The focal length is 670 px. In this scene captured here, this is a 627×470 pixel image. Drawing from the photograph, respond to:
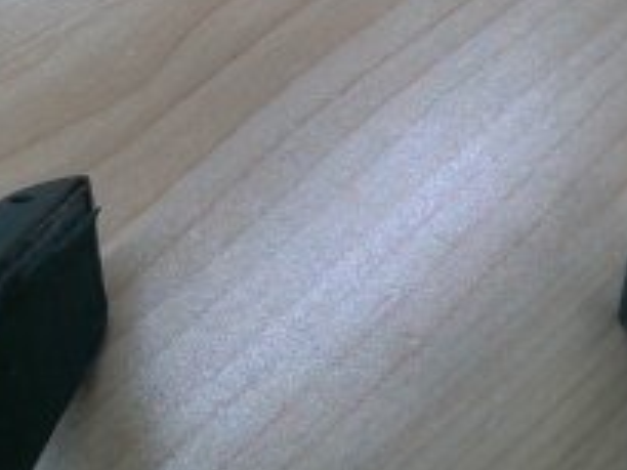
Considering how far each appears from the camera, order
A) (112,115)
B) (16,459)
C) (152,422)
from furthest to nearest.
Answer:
(112,115) → (152,422) → (16,459)

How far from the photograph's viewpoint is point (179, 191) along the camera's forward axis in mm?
112

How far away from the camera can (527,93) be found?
0.122 m

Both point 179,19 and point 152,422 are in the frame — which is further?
point 179,19

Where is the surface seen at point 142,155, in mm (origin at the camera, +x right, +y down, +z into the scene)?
(-29, -14, 115)

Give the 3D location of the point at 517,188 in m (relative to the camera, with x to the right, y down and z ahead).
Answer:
(0.035, -0.008, 0.114)

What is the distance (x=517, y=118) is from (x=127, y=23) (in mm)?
75

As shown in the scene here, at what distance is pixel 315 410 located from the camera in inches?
3.87

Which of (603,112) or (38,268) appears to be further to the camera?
(603,112)

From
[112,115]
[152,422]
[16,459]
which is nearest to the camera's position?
[16,459]

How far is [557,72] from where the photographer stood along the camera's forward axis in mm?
124

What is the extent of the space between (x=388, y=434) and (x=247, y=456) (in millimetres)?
21

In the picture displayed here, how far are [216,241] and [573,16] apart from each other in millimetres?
83

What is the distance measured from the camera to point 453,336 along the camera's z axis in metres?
0.103

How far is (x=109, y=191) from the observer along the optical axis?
0.368 feet

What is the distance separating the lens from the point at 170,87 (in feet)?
0.397

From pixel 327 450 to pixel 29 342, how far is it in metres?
0.045

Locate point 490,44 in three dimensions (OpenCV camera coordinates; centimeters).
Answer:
(3.4, -3.7, 12.7)

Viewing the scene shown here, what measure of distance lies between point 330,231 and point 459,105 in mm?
35

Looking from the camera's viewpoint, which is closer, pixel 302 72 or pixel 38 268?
pixel 38 268

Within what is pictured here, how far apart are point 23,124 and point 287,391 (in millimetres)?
66

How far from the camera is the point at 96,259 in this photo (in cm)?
9.0

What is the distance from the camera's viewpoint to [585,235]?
4.36 inches
